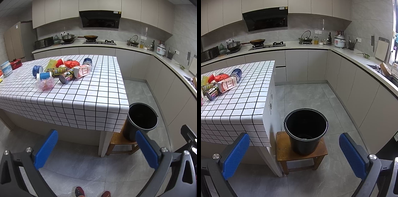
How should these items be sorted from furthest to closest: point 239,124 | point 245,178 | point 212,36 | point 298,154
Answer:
point 212,36, point 245,178, point 298,154, point 239,124

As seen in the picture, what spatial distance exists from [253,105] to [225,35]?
8.452ft

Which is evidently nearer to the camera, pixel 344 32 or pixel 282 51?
pixel 282 51

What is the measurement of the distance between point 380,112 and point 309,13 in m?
1.997

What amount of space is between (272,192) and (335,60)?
2046mm

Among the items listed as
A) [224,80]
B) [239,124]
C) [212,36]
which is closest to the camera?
[239,124]

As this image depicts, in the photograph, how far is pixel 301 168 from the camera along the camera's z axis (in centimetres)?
94.0

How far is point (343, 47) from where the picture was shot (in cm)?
196.1

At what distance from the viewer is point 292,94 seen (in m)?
1.964

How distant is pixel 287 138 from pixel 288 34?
2.165 meters

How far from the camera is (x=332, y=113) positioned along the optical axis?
5.212 feet

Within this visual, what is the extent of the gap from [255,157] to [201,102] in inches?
28.51

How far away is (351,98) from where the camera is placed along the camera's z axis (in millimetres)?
1409

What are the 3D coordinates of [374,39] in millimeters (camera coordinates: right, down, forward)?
(1244, -971, 1242)

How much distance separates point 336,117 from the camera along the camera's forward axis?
1.532m

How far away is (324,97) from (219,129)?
1758mm

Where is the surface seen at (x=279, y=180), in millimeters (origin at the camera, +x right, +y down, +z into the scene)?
(-192, 822, 835)

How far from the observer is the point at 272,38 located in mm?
2079

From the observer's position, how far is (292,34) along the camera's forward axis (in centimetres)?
210.0

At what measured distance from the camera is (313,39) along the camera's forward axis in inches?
84.67

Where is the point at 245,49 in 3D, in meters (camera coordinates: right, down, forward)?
(-1.111, -1.032, 1.864)

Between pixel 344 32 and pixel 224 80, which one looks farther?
pixel 344 32
